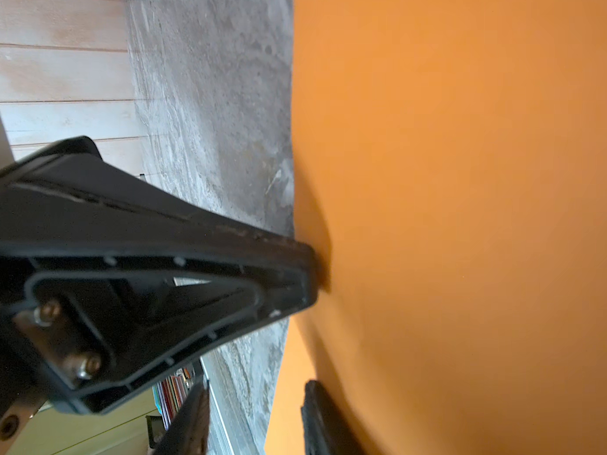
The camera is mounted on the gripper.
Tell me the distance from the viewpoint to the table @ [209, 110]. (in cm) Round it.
Around 14 cm.
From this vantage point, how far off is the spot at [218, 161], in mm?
Around 146 mm.
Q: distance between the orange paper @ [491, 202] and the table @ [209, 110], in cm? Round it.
Around 13 cm.
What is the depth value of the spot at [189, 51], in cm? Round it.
Around 15 cm.
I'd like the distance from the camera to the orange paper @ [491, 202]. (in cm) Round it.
Around 5 cm.
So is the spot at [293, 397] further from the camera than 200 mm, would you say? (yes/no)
No.
